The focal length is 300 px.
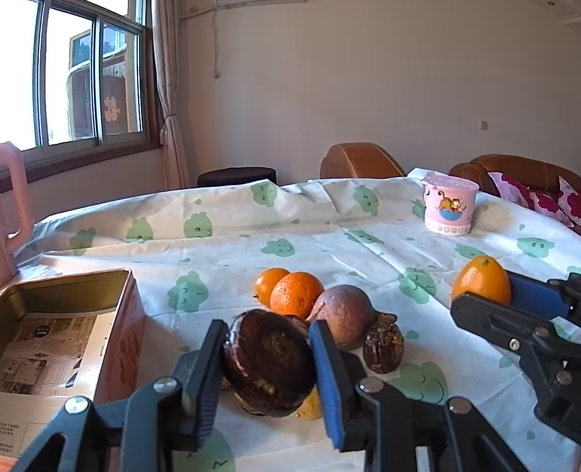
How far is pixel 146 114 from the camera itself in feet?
6.663

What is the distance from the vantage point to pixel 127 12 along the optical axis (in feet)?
5.465

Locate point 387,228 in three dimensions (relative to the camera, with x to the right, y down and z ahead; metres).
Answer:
(0.156, -0.013, 0.467)

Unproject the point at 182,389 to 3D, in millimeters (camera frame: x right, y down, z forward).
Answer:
(-30, 43, 72)

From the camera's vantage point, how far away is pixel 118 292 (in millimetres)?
244

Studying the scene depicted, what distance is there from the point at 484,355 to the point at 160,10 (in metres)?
2.667

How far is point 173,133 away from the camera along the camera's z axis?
2.176m

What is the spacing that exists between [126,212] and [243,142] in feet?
7.310

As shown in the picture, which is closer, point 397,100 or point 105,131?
point 105,131

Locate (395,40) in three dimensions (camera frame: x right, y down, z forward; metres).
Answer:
(0.950, -1.729, 2.118)

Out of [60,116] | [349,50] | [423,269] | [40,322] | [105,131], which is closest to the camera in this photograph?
[40,322]

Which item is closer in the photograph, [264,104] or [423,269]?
[423,269]

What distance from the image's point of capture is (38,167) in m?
0.980

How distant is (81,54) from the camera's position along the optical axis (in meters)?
1.254

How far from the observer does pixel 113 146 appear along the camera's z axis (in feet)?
5.424

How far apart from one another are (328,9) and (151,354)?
282.6cm

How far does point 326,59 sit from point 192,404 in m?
2.684

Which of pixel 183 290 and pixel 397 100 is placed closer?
pixel 183 290

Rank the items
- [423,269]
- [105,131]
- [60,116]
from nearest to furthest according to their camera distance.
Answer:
[423,269] → [60,116] → [105,131]

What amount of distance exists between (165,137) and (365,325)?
2391 mm

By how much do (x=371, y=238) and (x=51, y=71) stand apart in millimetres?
1766

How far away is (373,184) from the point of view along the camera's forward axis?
53.6 cm

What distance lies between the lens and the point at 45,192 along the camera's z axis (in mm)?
1043
